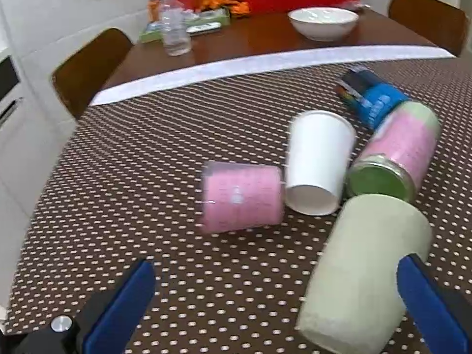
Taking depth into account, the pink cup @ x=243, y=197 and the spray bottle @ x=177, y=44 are five hundred ninety-three millimetres apart.
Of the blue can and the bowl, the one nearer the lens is the blue can.
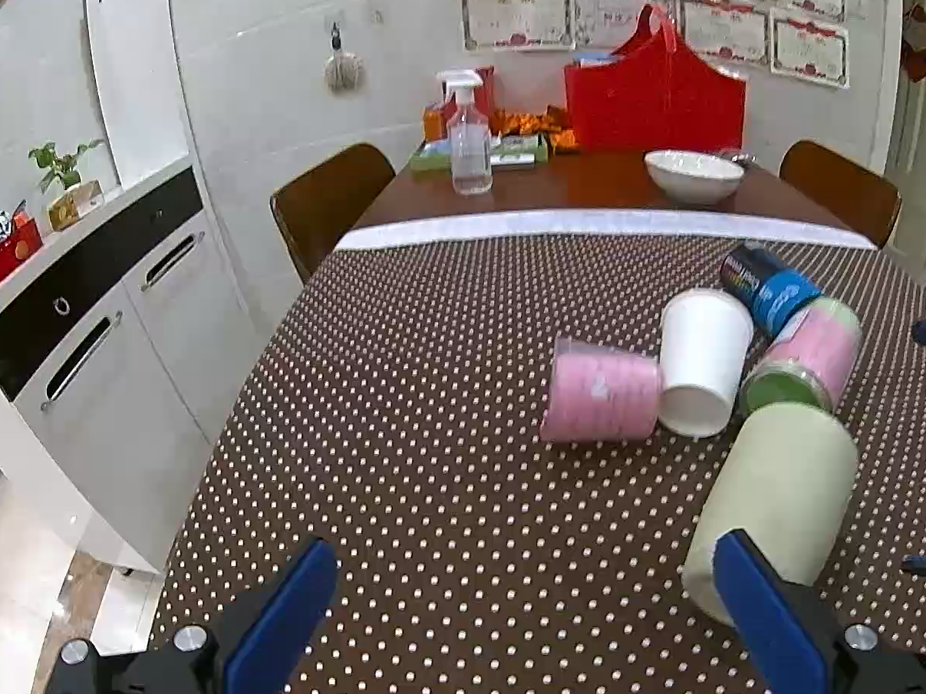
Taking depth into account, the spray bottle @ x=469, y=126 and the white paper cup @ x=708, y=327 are five hundred eighty millimetres apart.
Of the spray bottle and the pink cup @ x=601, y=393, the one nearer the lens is the pink cup.
